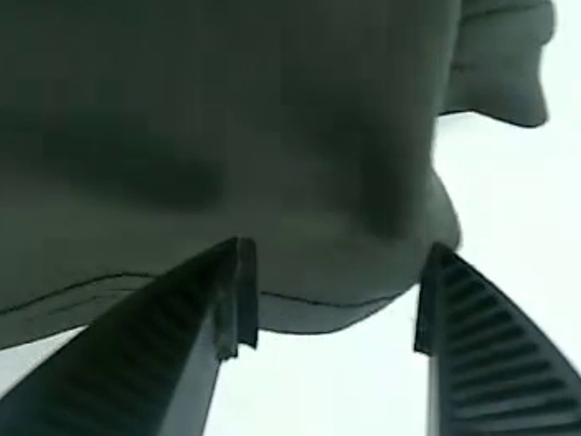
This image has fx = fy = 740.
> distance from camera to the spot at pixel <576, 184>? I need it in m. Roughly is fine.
0.18 m
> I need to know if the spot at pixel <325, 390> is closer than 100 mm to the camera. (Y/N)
N
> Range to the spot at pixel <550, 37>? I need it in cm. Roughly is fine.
16 cm
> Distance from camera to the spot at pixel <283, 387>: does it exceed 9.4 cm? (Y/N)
Y
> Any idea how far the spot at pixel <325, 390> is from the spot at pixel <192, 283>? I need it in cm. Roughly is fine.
8 cm
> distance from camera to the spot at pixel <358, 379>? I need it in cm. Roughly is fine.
19 cm
